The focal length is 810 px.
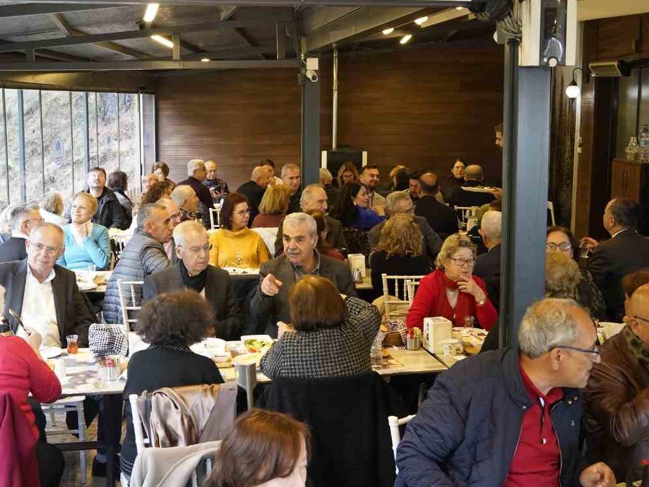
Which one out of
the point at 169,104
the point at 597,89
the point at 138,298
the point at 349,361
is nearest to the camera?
the point at 349,361

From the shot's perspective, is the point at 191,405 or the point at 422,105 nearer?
the point at 191,405

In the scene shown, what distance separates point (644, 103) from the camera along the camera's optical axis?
10066 millimetres

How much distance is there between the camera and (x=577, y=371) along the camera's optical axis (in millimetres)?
2843

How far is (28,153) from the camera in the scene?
1262 centimetres

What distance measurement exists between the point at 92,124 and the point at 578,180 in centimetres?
886

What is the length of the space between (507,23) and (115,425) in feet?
9.88

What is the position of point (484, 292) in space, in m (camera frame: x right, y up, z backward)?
(1.01, -0.31, -5.21)

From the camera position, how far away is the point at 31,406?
417 cm

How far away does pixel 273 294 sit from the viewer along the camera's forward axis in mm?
4974

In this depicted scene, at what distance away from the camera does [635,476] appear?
299 centimetres

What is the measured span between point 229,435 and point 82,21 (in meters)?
7.72

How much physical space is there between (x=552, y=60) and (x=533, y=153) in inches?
19.0

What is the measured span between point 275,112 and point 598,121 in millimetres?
7635

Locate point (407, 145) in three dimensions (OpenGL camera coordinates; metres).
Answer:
(1.65, 1.96, -16.17)

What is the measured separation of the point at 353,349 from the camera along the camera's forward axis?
12.0ft

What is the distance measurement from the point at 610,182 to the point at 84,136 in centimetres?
921

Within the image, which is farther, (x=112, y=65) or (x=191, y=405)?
(x=112, y=65)

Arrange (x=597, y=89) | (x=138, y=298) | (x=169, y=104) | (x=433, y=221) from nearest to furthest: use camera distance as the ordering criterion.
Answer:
(x=138, y=298)
(x=433, y=221)
(x=597, y=89)
(x=169, y=104)

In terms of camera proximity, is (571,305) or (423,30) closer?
(571,305)

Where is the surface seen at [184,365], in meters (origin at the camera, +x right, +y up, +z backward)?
(-0.59, -0.51, -3.38)

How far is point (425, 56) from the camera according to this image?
16.0 m

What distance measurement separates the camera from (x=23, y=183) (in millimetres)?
12433
